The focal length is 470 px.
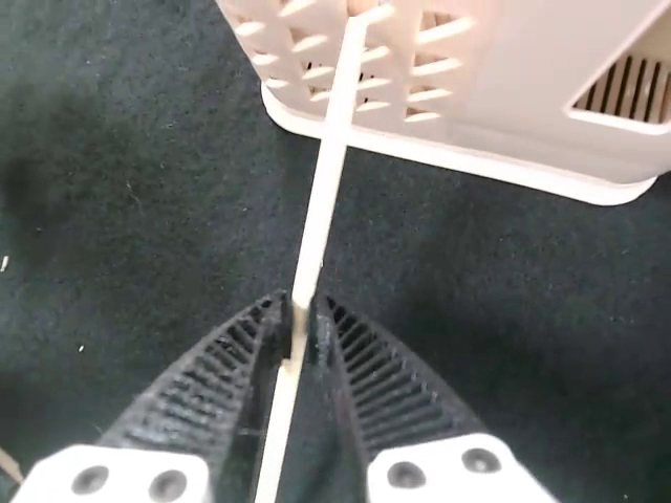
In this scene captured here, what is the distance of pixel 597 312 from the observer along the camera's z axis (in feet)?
0.502

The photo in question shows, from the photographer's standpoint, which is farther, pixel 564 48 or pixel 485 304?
pixel 485 304

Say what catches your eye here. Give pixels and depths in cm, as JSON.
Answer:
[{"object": "basket", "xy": [503, 94], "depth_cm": 10.9}]

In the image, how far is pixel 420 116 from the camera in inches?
5.37

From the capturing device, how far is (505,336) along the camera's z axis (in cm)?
15.5

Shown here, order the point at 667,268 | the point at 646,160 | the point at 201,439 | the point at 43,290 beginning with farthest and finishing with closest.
1. the point at 43,290
2. the point at 667,268
3. the point at 646,160
4. the point at 201,439

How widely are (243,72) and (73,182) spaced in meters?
0.075

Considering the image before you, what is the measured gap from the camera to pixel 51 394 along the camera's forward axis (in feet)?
0.557

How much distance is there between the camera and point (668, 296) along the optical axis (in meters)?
0.151

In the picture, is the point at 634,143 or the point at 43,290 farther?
the point at 43,290

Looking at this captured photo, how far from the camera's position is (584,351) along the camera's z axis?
0.152m

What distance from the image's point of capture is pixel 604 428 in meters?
0.149

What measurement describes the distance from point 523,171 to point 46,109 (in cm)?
17.5

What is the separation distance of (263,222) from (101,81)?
8.4cm

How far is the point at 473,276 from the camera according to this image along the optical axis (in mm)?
158

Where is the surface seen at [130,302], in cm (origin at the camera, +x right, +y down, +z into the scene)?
(-7.1, 2.1, 17.1)

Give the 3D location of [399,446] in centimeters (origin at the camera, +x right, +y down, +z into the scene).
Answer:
(1.2, 3.5, 8.1)

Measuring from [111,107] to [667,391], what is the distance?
8.41 inches
